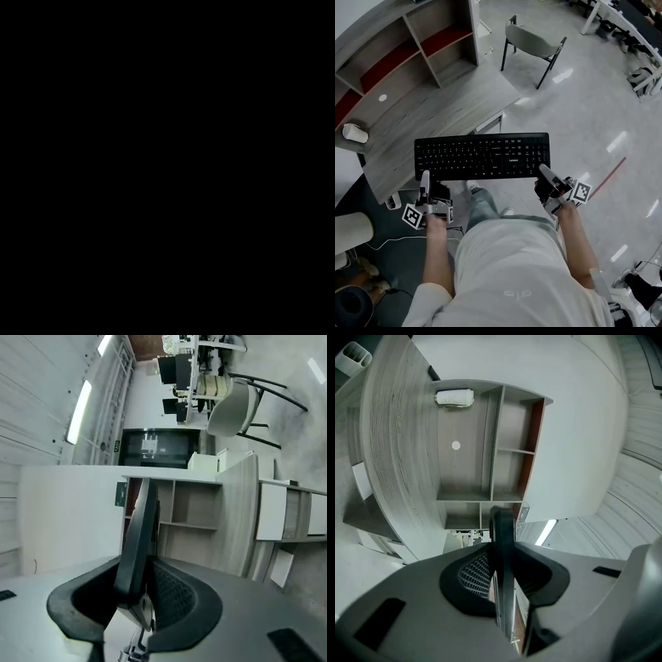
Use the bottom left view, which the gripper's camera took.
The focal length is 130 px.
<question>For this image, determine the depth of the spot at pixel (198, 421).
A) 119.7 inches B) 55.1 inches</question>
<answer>A)</answer>
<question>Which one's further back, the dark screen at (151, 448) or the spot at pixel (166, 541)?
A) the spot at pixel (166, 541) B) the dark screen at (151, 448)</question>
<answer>B)</answer>
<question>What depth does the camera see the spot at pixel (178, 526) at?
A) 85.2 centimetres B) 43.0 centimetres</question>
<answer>A)</answer>
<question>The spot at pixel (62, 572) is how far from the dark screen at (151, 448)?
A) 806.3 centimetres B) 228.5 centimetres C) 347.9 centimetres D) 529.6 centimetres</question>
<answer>C)</answer>
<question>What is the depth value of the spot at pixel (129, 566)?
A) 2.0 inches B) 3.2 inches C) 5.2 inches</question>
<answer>B)</answer>
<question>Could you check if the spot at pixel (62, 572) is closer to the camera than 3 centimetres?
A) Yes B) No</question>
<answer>B)</answer>
